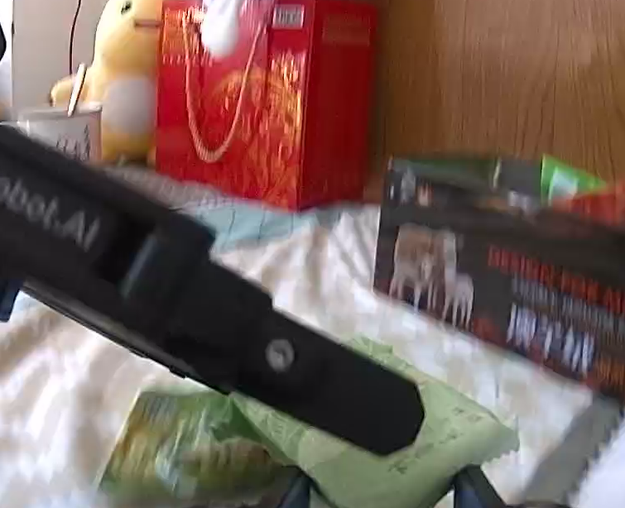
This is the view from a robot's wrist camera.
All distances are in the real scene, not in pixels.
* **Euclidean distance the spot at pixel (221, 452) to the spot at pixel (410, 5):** 17.8 inches
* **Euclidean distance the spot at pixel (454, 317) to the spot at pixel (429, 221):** 2.1 inches
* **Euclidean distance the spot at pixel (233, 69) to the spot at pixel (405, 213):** 11.1 inches
